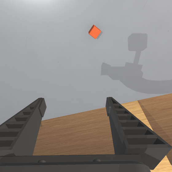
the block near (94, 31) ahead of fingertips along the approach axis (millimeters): 285
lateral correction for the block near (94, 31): right
